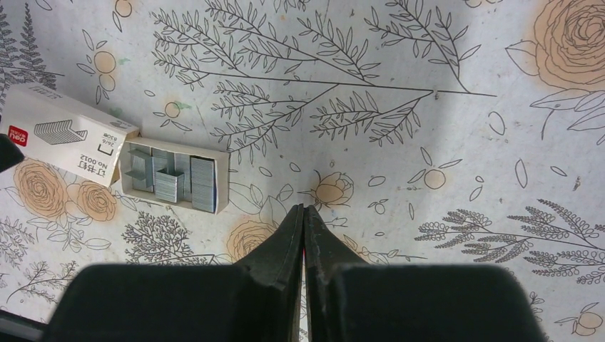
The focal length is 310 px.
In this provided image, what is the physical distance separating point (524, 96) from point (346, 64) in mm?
73

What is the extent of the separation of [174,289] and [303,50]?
0.405 ft

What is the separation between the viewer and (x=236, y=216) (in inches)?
6.58

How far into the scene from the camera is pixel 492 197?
13.6 centimetres

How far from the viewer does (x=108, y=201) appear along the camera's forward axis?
0.184 meters

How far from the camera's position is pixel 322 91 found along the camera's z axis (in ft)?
0.455

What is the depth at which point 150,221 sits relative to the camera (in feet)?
0.594

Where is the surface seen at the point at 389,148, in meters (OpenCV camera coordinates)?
(0.038, -0.012, 0.140)

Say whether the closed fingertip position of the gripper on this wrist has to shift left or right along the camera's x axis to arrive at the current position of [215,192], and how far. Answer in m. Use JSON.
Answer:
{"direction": "left", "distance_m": 0.043}

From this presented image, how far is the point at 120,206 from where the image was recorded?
0.183 m

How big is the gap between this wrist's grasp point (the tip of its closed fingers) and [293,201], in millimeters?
11

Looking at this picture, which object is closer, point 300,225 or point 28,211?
point 300,225

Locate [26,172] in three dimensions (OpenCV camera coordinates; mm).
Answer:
(-175, -1, 191)

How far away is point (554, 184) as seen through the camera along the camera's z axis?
0.129 m

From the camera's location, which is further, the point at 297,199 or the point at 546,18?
the point at 297,199

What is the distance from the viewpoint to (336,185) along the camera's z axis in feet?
0.493

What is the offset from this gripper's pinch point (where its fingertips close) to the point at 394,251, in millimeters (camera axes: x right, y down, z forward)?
(45, 20, 4)

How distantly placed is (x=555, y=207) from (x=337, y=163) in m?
0.096

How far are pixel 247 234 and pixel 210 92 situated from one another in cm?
7.7

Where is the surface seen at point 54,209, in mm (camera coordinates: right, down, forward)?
(-160, 22, 195)

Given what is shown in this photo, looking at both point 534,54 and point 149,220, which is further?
point 149,220

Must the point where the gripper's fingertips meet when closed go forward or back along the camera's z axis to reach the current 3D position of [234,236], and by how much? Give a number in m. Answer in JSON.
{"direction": "forward", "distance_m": 0.022}

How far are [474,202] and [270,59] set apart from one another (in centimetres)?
11.2

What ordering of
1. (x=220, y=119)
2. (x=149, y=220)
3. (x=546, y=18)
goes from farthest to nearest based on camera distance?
(x=149, y=220) → (x=220, y=119) → (x=546, y=18)

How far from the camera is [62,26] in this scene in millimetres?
157

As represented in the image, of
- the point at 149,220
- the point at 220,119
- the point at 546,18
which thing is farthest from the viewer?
the point at 149,220

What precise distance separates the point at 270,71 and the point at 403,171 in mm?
76
